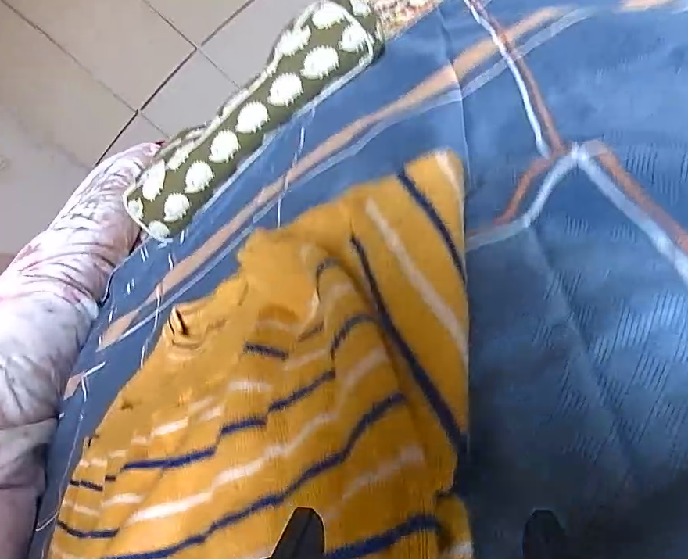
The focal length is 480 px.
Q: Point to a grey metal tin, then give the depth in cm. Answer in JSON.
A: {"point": null, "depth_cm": null}
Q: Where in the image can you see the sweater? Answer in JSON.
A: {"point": [289, 434]}
